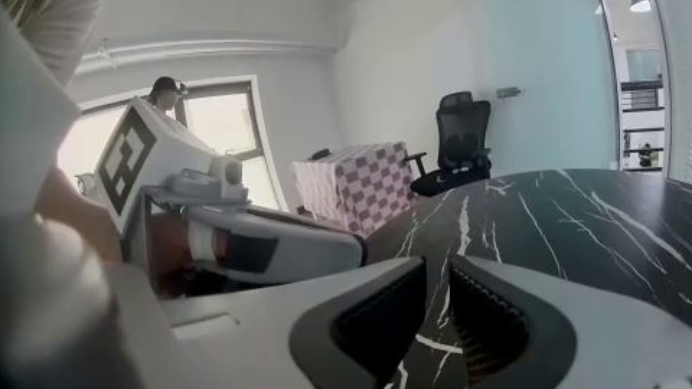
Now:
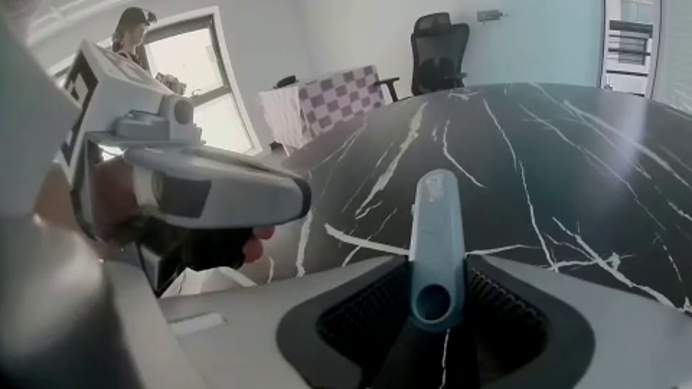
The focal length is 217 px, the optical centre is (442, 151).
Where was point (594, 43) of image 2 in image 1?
[608, 112]
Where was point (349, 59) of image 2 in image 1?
[378, 133]
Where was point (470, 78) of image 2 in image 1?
[495, 154]
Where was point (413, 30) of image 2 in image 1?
[438, 108]
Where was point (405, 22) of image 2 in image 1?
[429, 99]
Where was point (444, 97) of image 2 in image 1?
[482, 190]
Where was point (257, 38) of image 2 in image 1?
[291, 108]
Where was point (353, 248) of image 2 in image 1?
[445, 351]
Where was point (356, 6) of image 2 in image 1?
[384, 84]
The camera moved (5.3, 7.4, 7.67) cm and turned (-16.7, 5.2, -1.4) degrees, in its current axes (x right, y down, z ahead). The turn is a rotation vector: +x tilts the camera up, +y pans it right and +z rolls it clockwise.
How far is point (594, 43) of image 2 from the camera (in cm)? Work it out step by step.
Match in image 1: (608, 112)
Lens distortion: too large to triangulate
Estimated depth ~ 129.4 cm
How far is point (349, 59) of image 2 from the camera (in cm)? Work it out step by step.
Match in image 1: (378, 133)
Lens distortion: too large to triangulate
Estimated depth ~ 226.2 cm
